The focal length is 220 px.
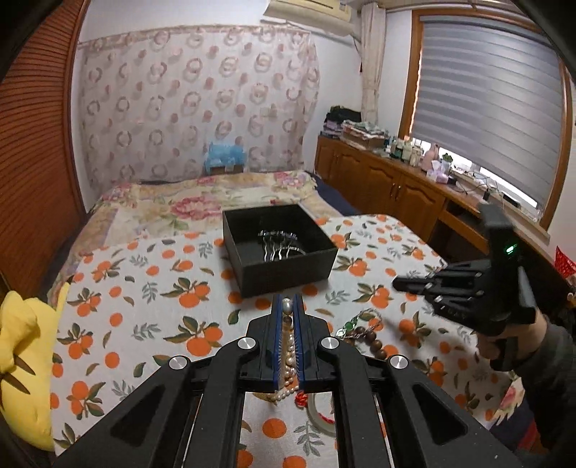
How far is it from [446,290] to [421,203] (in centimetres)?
132.1

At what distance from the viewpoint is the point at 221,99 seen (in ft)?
5.286

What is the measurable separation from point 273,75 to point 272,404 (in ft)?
7.403

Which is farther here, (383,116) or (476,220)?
(383,116)

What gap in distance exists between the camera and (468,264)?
0.690 ft

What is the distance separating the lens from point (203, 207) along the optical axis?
1.050 meters

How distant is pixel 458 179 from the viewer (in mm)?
1258

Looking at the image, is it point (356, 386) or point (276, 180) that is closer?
point (356, 386)

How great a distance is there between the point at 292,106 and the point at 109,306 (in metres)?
2.189

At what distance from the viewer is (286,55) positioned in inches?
59.83

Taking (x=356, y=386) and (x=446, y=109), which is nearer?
(x=356, y=386)

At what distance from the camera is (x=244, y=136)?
1.901m

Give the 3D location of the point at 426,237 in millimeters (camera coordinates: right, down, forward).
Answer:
(918, -47, 1261)

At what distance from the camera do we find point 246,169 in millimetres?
2065

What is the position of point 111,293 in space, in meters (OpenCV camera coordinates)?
(-0.245, 0.068, 0.230)

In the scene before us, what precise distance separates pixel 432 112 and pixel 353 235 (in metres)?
1.832

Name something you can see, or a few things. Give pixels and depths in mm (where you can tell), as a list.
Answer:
- yellow plush [21,360]
- silver hair comb [279,245]: 354 mm
- pearl necklace [287,341]

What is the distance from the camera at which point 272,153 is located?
6.780ft
